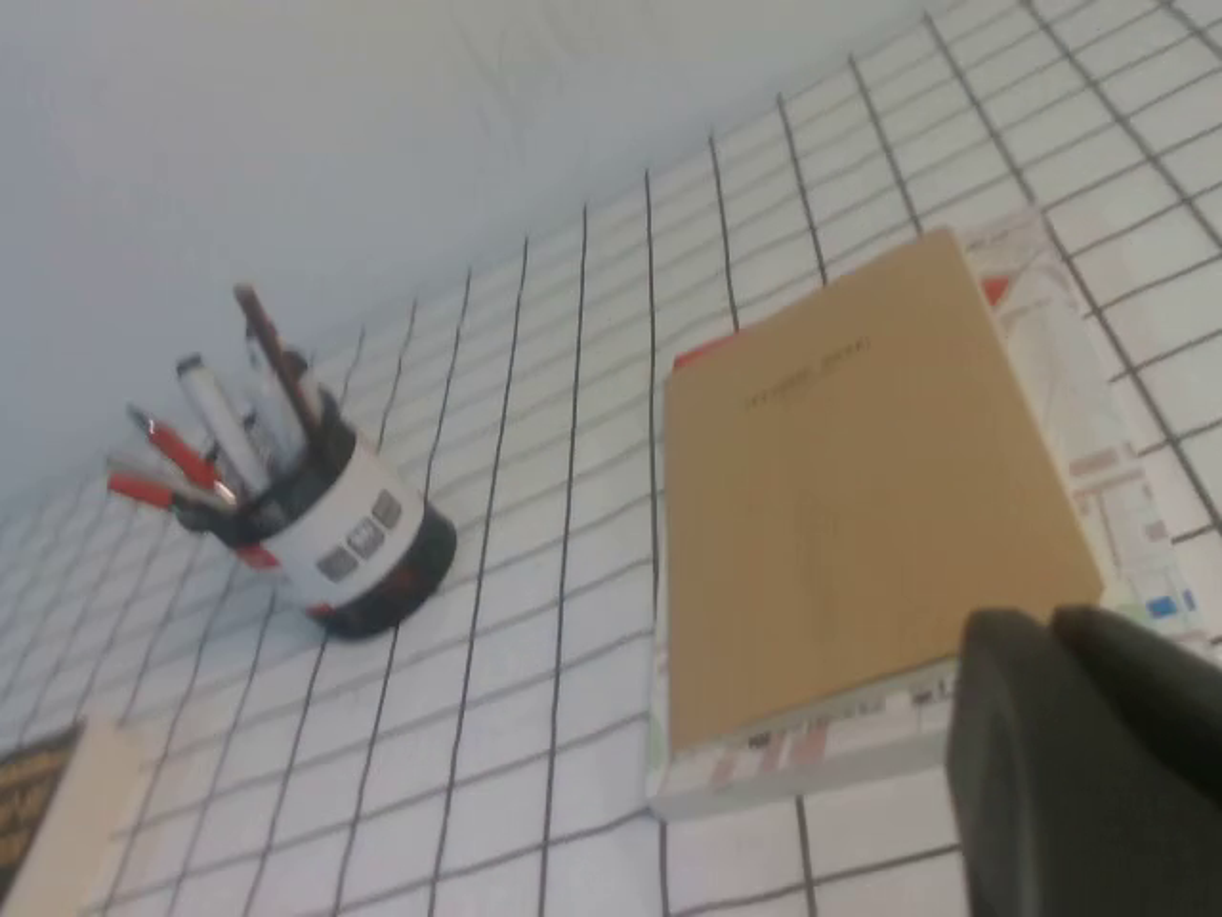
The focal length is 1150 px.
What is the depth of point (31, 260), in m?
0.83
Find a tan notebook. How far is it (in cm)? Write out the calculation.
Position in the image: (863, 486)
Endpoints: (669, 557), (1029, 410)
Size in pixels = √((1029 - 669)² + (557 - 410)²) = 389 px
Physical size ≈ 13.9 cm
Depth = focal length × physical size / size in pixels = 1150 × 13.9 / 389 = 41.1 cm
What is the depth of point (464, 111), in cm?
75.2
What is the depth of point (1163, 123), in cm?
49.2
